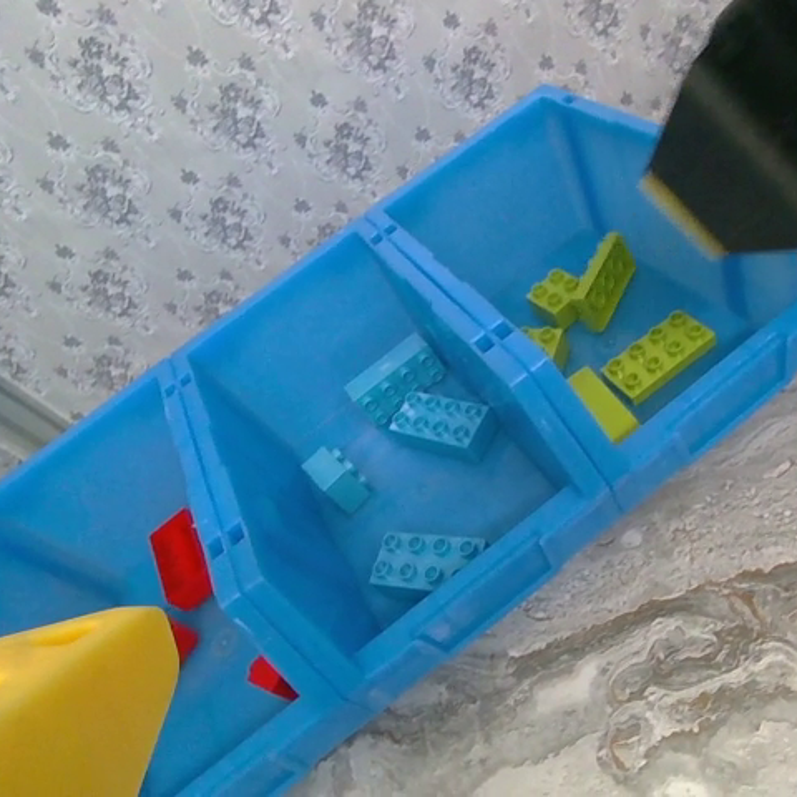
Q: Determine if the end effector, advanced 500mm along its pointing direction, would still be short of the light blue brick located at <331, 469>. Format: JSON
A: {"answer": false}
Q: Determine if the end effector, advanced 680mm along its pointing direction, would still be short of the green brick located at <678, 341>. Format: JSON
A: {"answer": false}
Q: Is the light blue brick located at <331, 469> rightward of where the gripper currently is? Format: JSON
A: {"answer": false}
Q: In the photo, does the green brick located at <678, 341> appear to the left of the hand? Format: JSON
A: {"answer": false}
